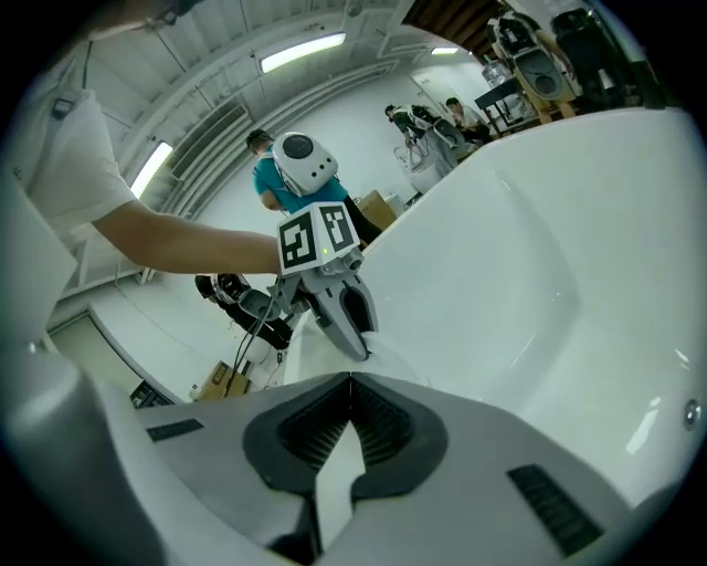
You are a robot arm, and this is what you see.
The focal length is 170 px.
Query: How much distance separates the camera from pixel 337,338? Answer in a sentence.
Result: The camera is 8.2 in from pixel 337,338.
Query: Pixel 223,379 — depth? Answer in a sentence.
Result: It's 68.8 in away.
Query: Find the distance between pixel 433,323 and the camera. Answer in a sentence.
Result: Pixel 433,323 sits about 13.6 in away.
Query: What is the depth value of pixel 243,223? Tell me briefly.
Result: About 89.4 in from the camera.
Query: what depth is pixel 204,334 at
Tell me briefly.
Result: Close to 94.2 in.
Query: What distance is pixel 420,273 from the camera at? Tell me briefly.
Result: Maybe 13.6 in.
